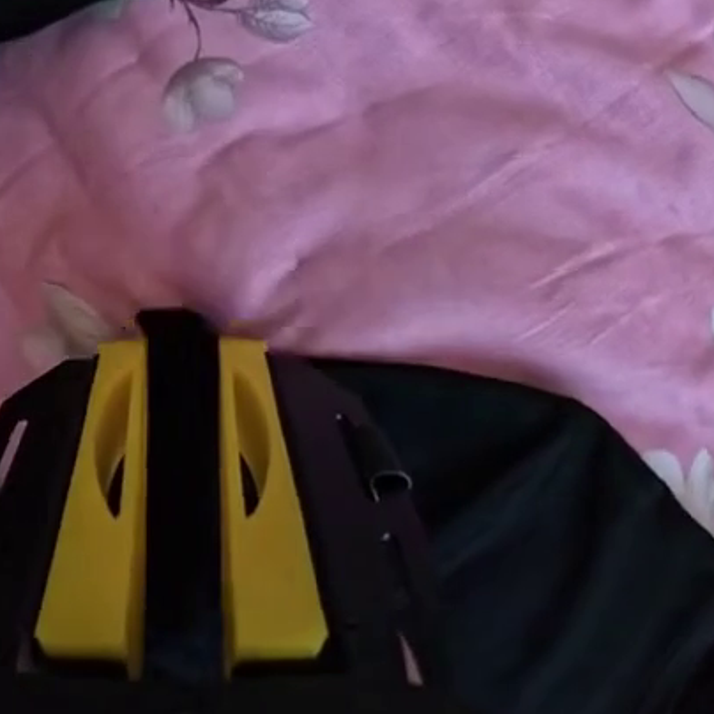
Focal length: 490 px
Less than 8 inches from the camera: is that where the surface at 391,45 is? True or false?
true
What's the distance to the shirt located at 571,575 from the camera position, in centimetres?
Depth: 14.5 centimetres.
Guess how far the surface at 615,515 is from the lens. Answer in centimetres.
The depth is 14.5 centimetres.
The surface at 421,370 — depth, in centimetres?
Around 14.1 centimetres.
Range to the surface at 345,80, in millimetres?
The depth is 141 millimetres.
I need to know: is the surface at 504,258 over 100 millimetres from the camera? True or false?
true
